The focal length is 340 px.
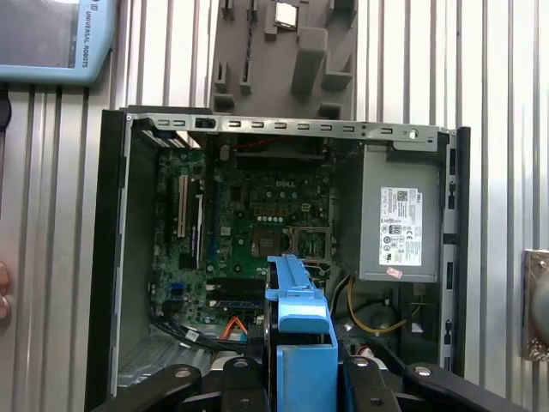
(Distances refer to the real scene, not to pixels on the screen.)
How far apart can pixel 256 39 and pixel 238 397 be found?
50.6 centimetres

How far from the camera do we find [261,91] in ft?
1.63

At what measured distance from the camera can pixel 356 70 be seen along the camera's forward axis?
1.678ft

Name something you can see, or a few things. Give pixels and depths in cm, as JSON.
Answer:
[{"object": "motherboard", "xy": [258, 223], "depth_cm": 47.8}]

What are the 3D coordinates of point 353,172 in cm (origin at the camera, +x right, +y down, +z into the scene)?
(9.1, -4.2, 38.1)

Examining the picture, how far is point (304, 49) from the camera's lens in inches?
14.22

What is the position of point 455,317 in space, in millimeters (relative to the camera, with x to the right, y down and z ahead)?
(178, 104, 327)

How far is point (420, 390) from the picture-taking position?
0.10 meters

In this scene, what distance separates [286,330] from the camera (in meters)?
0.12

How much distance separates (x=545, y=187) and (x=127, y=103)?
2.101 ft

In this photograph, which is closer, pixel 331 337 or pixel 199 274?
pixel 331 337

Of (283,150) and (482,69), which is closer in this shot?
(283,150)

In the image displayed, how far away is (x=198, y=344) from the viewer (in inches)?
16.28

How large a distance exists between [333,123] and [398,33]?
0.966ft

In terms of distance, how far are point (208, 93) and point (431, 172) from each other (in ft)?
1.09

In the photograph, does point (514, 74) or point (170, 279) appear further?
point (514, 74)

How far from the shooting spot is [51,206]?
1.628 feet

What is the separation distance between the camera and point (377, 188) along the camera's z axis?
342 millimetres
